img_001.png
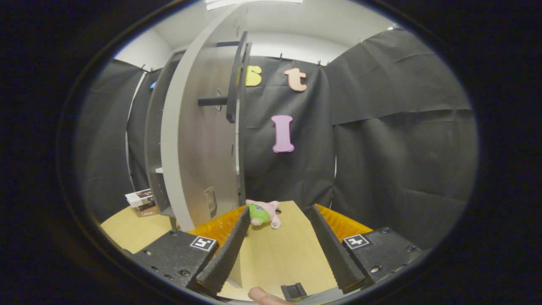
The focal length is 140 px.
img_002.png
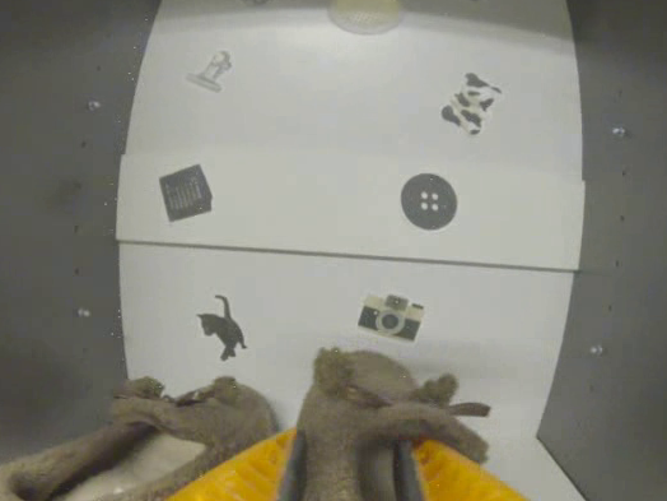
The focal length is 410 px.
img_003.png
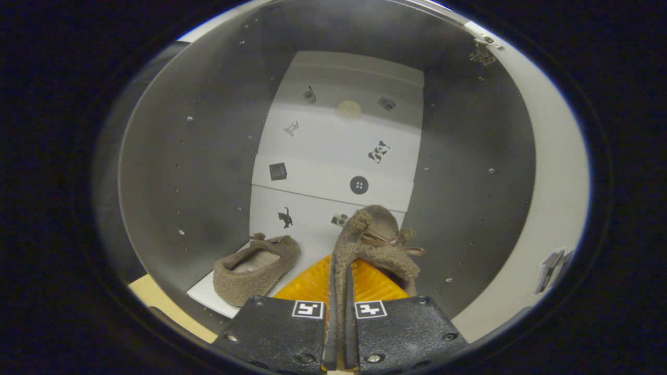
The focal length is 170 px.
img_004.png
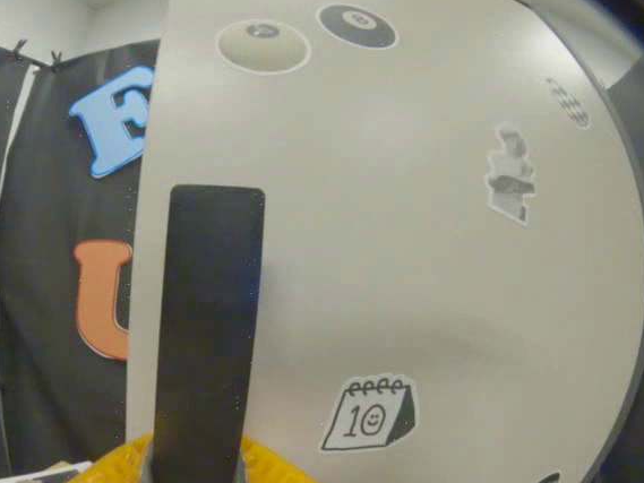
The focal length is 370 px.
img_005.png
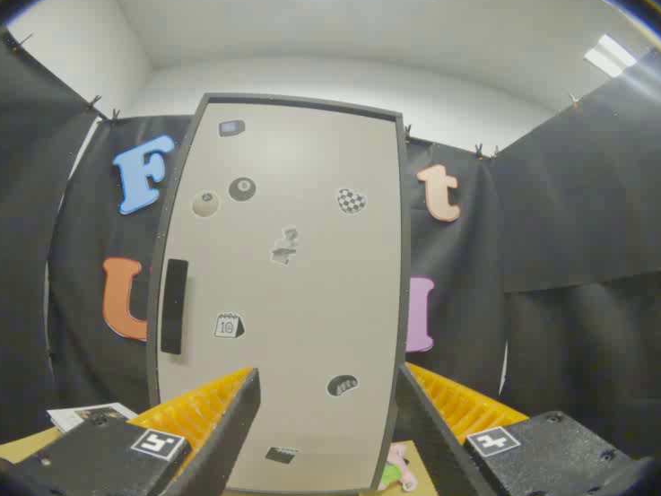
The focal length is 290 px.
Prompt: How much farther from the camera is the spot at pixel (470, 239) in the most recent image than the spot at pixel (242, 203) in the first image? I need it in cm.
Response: 61.2

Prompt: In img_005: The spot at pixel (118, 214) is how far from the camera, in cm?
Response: 94.0

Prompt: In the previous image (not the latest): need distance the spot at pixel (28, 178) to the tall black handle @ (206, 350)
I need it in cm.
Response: 112.0

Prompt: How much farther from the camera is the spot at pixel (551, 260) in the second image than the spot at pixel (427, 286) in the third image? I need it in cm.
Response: 8.0

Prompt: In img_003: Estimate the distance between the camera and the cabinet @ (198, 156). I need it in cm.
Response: 15.7

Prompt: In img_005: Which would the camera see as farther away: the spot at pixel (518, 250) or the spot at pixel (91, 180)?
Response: spot at pixel (91, 180)

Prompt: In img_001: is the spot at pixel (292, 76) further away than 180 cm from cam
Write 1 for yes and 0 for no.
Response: 0

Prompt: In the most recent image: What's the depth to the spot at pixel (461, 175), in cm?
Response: 113.8

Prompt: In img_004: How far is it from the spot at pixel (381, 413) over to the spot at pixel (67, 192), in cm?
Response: 102.2

